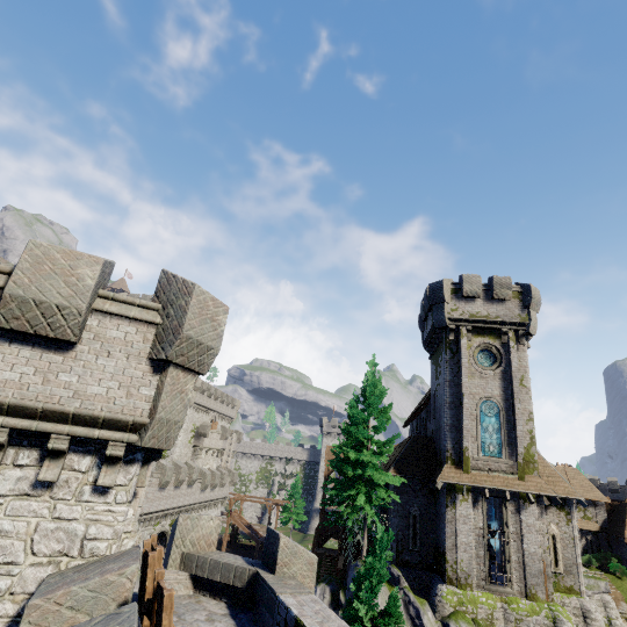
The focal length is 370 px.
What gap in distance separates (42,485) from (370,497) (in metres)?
20.2

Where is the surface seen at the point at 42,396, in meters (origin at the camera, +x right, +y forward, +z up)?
(-5.17, 7.22, -1.60)

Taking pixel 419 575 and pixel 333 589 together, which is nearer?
pixel 419 575

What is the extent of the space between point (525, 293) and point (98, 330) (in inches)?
1116

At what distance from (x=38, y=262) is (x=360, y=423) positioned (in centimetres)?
2099

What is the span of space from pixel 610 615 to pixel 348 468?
73.2 ft

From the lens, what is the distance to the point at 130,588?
608 centimetres

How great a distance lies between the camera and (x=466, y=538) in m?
22.5

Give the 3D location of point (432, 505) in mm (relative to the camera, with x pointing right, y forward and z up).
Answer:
(8472, 26124, -13648)

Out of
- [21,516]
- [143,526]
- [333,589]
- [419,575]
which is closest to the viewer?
[21,516]

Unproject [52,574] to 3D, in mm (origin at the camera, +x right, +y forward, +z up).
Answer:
(-4608, 6692, -4637)

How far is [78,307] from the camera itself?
24.5 ft

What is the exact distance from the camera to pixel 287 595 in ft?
29.1

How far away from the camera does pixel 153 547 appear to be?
736 cm

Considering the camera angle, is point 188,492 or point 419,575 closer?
point 419,575

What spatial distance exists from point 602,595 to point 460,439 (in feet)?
59.4

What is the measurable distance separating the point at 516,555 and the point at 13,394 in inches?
1047

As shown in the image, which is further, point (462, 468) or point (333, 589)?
point (333, 589)

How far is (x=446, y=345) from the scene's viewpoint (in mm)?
27597

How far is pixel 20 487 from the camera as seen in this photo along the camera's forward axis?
7088 mm

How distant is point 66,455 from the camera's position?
747cm

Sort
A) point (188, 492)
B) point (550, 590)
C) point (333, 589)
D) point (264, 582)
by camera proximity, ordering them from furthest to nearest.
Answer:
point (188, 492) > point (333, 589) > point (550, 590) > point (264, 582)

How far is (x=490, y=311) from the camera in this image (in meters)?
27.4
